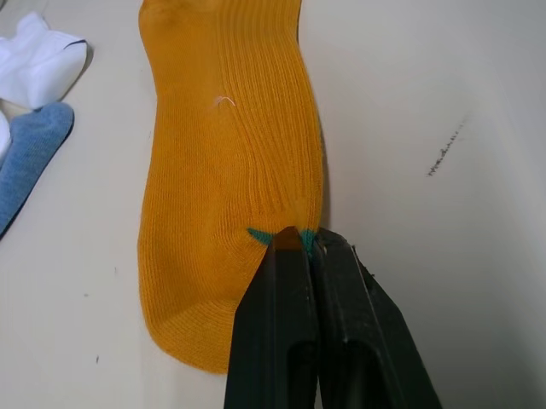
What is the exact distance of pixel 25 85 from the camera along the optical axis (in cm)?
25.6

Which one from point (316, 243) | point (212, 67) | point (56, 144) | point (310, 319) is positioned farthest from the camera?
point (56, 144)

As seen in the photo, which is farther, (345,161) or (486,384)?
(345,161)

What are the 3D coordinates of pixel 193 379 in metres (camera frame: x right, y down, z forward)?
(-0.023, 0.050, 0.095)

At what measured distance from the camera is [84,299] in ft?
0.434

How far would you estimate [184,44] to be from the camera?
0.170 metres

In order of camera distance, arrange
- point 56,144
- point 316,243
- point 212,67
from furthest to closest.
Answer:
point 56,144 → point 212,67 → point 316,243

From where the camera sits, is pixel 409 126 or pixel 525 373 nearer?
pixel 525 373

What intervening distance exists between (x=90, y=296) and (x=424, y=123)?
5.32 inches

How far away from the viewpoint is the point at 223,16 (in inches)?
6.20

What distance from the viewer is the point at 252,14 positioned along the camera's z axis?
0.149 metres

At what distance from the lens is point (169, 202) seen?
0.130 meters

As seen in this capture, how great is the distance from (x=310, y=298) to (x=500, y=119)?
0.072 metres

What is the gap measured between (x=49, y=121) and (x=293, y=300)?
222 millimetres

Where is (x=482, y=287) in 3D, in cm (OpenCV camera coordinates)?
(4.7, 1.9, 7.5)

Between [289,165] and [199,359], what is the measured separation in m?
0.064

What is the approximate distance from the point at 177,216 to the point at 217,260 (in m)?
0.029

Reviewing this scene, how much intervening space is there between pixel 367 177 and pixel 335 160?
0.011 meters

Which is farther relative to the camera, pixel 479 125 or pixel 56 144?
pixel 56 144

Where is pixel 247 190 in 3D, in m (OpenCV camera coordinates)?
(-0.008, -0.004, 0.111)

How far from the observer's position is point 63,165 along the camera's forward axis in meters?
0.192

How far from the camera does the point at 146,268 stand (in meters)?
0.116

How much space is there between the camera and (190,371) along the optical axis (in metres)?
0.096
